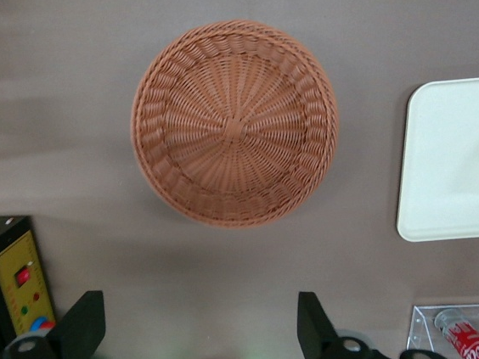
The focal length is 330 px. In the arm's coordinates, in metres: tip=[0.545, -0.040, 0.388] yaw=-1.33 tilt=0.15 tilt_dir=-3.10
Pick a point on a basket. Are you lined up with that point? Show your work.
Basket: at (234, 123)
Spot straight below the gripper: (226, 150)
Gap right in the picture ≈ 0.014 m
Gap up in the picture ≈ 0.042 m
Picture right, in the arm's axes = (cos(yaw), sin(yaw)) = (cos(-1.33), sin(-1.33)) = (0.238, -0.971)
Picture up, in the arm's axes = (-sin(yaw), cos(yaw)) = (0.971, 0.238)
Move = gap right × picture right + gap up × picture up = 0.014 × (0.238, -0.971) + 0.042 × (0.971, 0.238) = (0.044, -0.004) m
Target = tip + move = (0.545, -0.040) + (0.044, -0.004) = (0.589, -0.044) m
Distance to move = √(0.044² + (-0.004)²) = 0.044 m
Lined up (within 0.02 m)? 0.044 ≥ 0.02, so no
